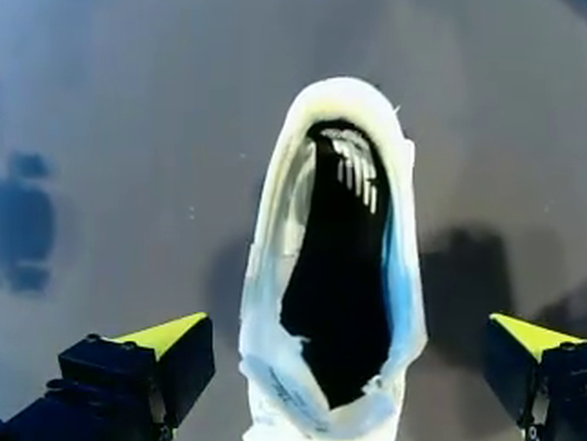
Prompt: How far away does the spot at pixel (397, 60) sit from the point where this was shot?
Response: Estimated at 264 mm.

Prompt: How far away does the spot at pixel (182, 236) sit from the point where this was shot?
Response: Estimated at 289 mm.

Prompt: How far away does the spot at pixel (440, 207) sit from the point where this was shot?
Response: Estimated at 261 mm.

